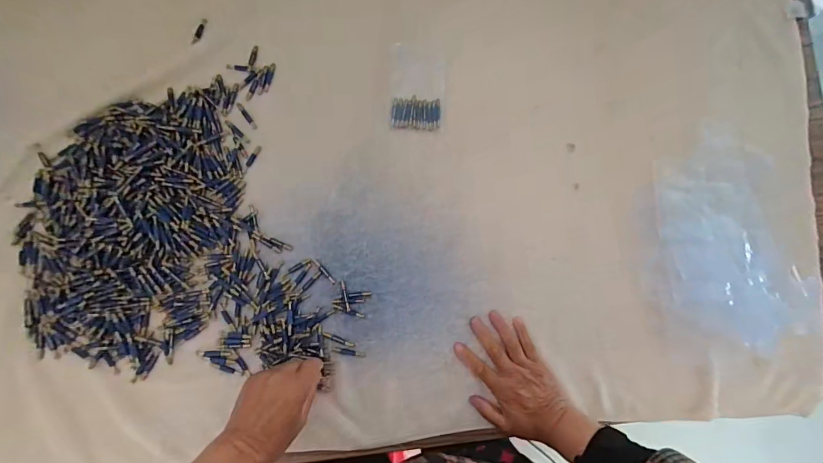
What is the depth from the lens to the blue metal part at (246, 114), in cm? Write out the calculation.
Opposite edges: (237, 103), (256, 129)
Physical span parallel to the image plane ≈ 4.2 cm
Apparent span = sqrt((256 - 237)^2 + (129 - 103)^2) = 32 px
Focal length ≈ 380 px
Depth = focal length * physical span / apparent span = 380 * 4.2 / 32 = 49.9 cm
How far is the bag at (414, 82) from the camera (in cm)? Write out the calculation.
Opposite edges: (418, 47), (414, 130)
Physical span parallel to the image plane ≈ 11.4 cm
Apparent span = sqrt((418 - 414)^2 + (130 - 47)^2) = 83 px
Depth = focal length * physical span / apparent span = 380 * 11.4 / 83 = 52.2 cm
